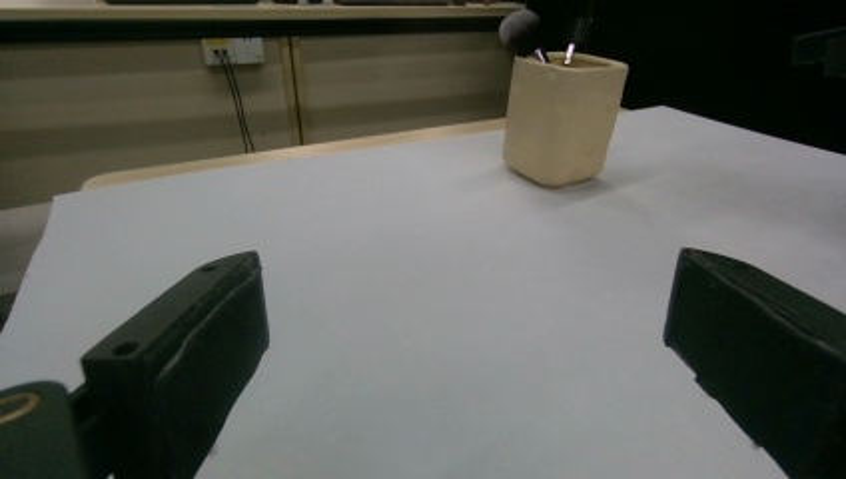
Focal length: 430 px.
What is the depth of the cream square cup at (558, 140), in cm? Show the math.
Actual span ~ 10.7 cm
Opposite edges: (551, 187), (571, 65)
Apparent span = sqrt((571 - 551)**2 + (187 - 65)**2) = 124 px
Distance = focal length * actual span / apparent span = 430 * 10.7 / 124 = 37.1 cm
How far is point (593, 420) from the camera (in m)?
0.20
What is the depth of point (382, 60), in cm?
158.2
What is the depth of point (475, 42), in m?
1.75
